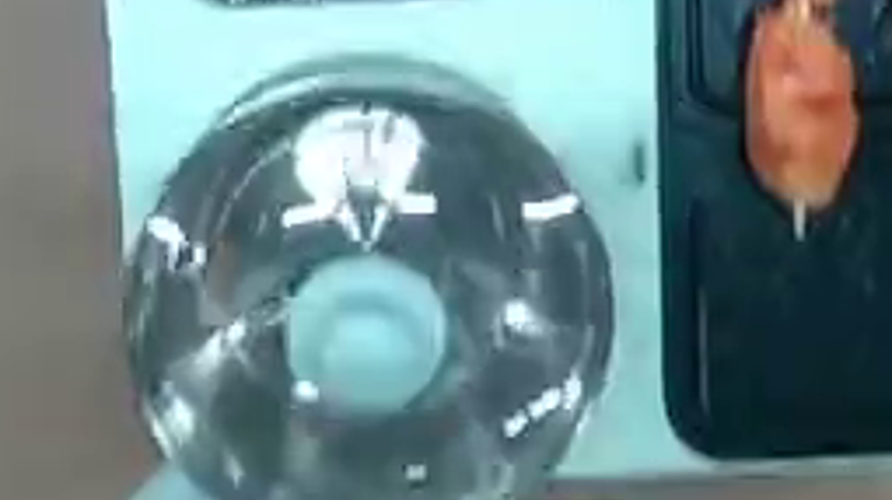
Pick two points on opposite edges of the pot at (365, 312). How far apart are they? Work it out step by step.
Real span ≈ 15.1 cm
Opposite edges: (123, 323), (578, 423)
Span in pixels = √((578 − 123)² + (423 − 323)²) = 466 px
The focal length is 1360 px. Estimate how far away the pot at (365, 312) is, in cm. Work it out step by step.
Distance from the camera = focal length × real span / span in pixels = 1360 × 15.1 / 466 = 44.1 cm
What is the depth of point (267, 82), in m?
0.513
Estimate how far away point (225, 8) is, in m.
0.511
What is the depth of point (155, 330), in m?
0.427
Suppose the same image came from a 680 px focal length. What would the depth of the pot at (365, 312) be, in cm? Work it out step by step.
Distance from the camera = focal length × real span / span in pixels = 680 × 15.1 / 466 = 22.0 cm
